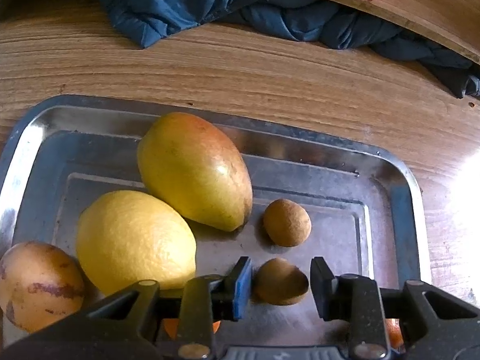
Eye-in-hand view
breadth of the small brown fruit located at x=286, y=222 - 27 mm.
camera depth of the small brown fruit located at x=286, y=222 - 171 mm.
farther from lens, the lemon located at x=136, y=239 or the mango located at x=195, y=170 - The mango.
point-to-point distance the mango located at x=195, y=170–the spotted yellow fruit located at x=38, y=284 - 96 mm.
